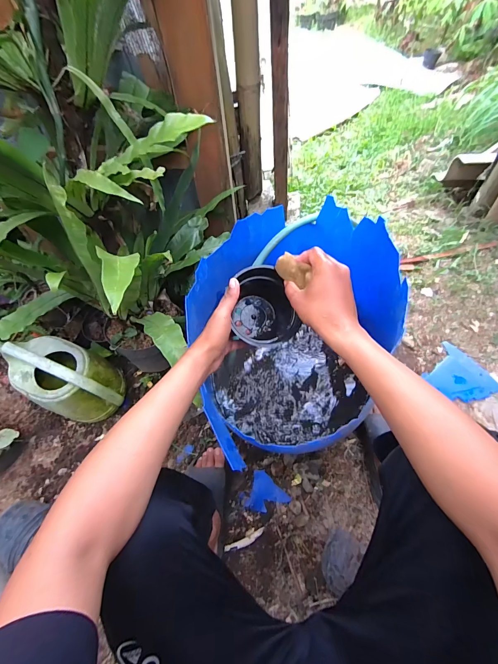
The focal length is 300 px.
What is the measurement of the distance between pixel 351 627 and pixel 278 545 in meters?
0.34

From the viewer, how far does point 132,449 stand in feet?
1.05

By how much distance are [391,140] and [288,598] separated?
2.15 metres

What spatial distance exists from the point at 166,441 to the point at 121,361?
738mm

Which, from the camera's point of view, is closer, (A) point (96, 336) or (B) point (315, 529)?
(B) point (315, 529)

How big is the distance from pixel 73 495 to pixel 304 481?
640mm

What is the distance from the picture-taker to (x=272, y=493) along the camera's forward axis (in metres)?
0.79

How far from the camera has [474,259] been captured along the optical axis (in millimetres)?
1124

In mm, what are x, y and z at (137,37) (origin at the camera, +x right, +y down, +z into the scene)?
(-283, -751, 776)

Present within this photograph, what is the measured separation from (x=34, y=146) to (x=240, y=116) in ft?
1.81

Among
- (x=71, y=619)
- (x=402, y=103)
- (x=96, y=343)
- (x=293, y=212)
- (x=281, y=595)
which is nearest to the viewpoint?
(x=71, y=619)

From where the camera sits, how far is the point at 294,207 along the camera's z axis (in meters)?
1.23

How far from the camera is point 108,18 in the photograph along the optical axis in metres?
0.53

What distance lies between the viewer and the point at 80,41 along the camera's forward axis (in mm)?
507

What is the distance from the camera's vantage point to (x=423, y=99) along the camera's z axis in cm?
191.5

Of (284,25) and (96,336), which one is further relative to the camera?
(96,336)

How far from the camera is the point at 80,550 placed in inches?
10.19

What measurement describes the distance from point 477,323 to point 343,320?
915 mm

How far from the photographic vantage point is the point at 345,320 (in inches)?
14.37

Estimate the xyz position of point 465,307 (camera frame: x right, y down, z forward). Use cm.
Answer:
(74.8, -8.3, 104.9)

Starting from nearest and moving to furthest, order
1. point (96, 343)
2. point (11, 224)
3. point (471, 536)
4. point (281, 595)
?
point (471, 536)
point (11, 224)
point (281, 595)
point (96, 343)

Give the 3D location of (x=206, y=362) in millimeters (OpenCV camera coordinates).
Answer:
(-59, 42, 422)

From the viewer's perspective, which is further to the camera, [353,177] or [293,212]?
[353,177]
